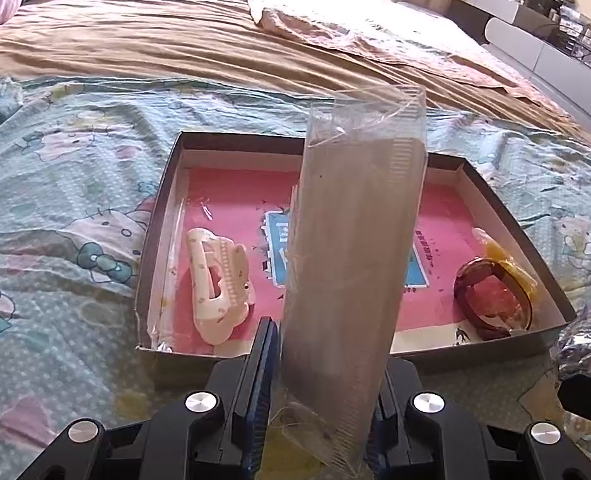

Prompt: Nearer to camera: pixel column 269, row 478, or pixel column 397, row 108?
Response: pixel column 397, row 108

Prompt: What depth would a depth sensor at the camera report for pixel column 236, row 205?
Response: 12.8 inches

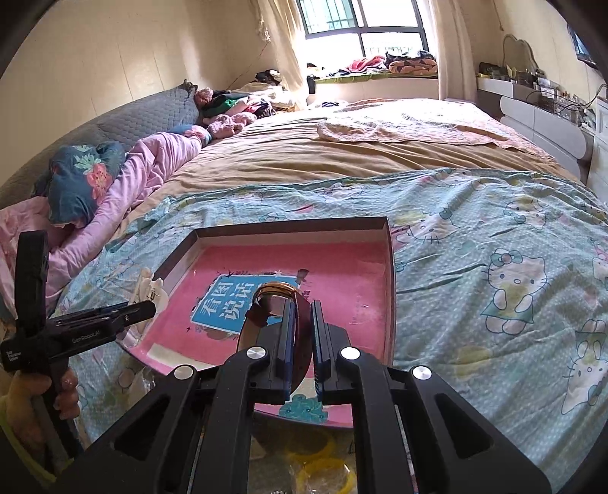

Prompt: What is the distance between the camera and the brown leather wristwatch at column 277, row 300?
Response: 5.5 inches

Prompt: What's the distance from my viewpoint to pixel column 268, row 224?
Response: 12.5 inches

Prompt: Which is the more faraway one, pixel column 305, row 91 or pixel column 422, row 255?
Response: pixel column 305, row 91

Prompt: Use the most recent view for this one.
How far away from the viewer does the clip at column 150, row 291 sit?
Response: 8.2 inches

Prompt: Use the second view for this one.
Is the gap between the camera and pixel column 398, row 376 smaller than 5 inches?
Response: yes

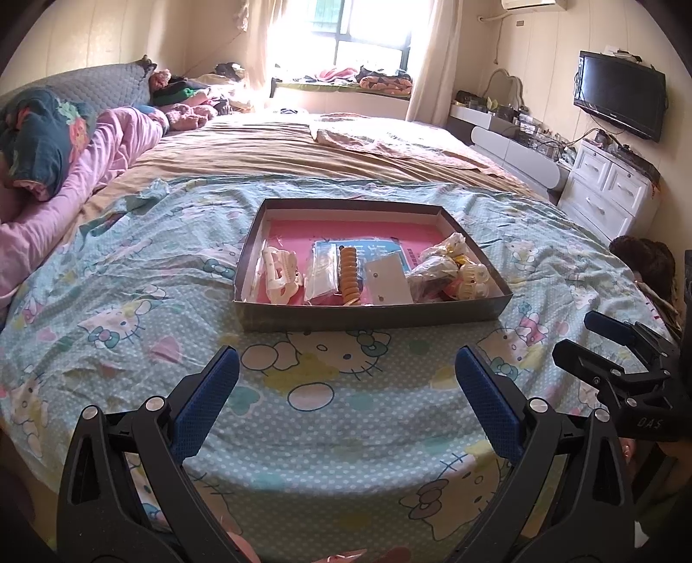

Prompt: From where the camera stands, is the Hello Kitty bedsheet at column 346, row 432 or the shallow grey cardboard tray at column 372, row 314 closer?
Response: the Hello Kitty bedsheet

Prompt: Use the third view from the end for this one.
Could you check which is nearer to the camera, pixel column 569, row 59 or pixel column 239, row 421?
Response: pixel column 239, row 421

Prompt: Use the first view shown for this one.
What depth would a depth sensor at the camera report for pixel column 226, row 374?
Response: 3.7 inches

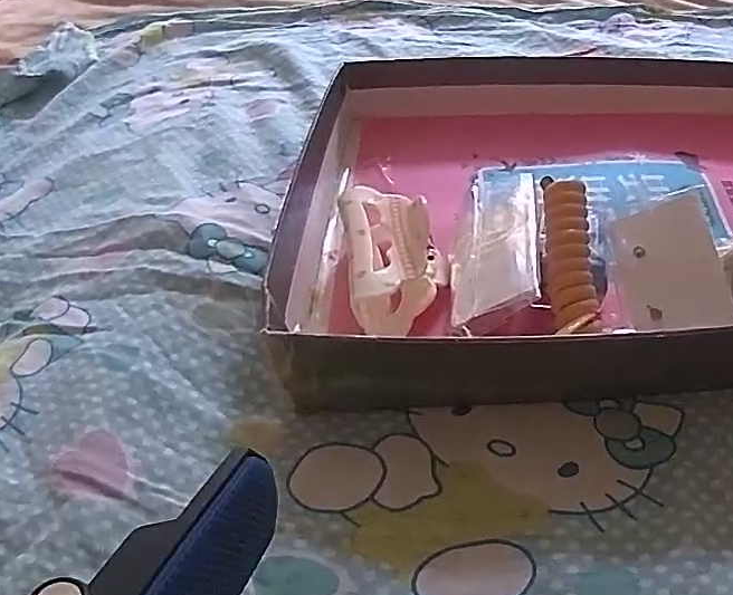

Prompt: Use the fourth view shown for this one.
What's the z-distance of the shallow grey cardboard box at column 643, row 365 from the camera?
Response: 8.9 inches

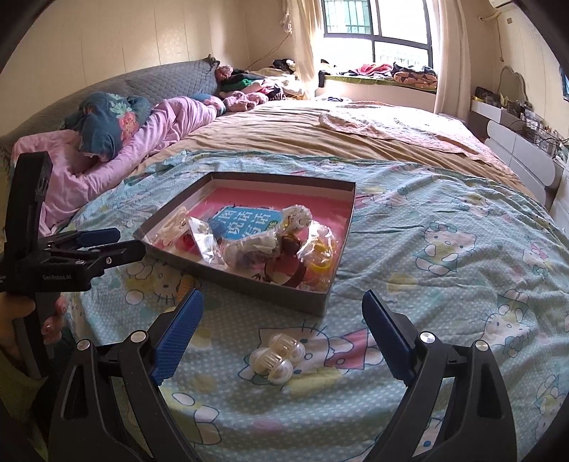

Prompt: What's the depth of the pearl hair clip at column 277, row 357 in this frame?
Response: 6.1 inches

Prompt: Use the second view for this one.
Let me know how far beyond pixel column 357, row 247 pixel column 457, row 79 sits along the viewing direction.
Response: 48.7 inches

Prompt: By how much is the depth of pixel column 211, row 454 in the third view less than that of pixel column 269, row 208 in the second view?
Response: 11.3 inches

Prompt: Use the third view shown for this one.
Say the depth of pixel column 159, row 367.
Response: 7.3 inches

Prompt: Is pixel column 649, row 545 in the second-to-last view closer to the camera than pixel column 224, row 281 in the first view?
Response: yes

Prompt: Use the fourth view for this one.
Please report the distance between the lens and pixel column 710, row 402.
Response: 9.2 inches

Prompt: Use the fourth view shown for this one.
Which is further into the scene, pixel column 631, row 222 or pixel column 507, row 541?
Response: pixel column 631, row 222

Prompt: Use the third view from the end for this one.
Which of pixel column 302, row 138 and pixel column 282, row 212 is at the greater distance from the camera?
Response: pixel column 302, row 138

